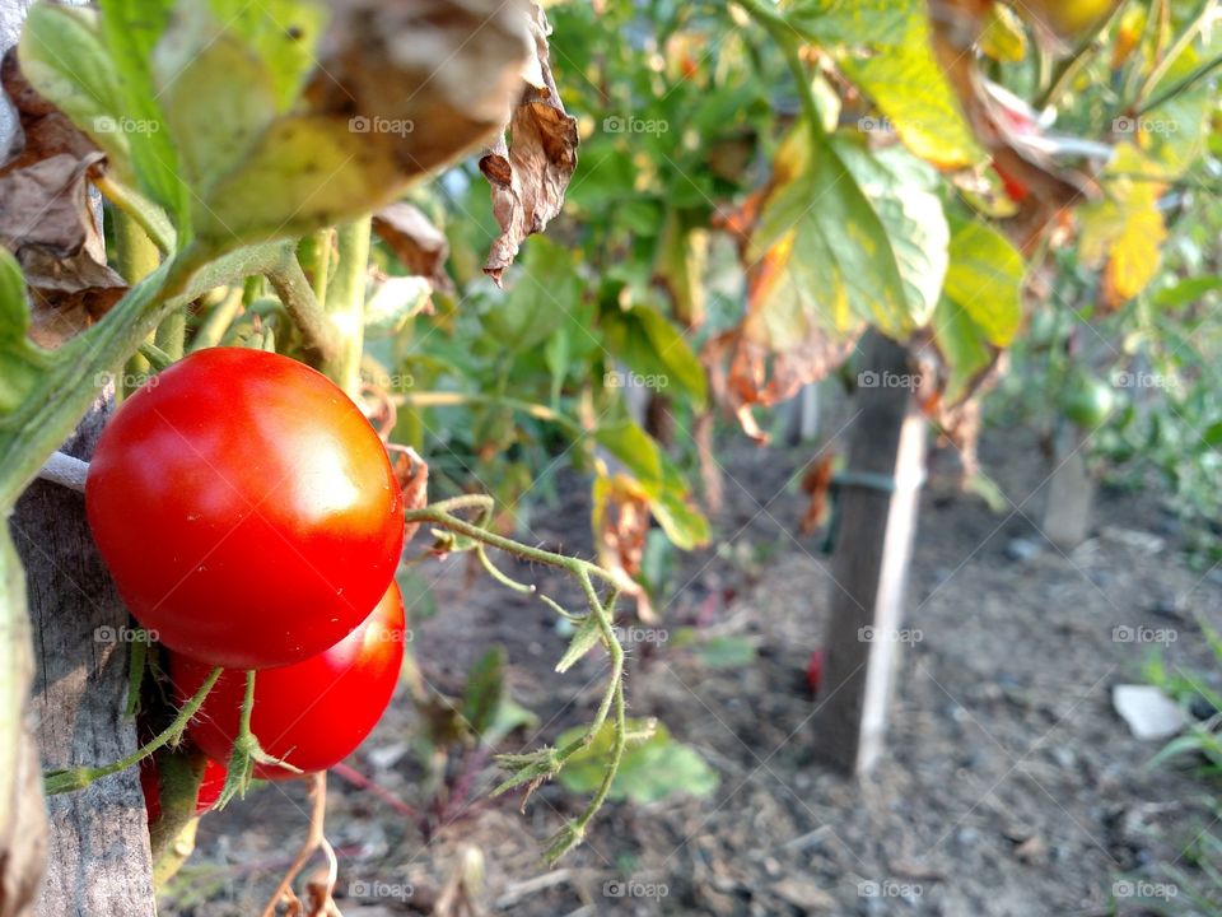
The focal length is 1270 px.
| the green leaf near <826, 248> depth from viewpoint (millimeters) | 519 |
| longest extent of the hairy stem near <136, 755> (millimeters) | 45 |
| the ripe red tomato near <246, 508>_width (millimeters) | 65 |
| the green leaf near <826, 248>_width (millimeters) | 56 |
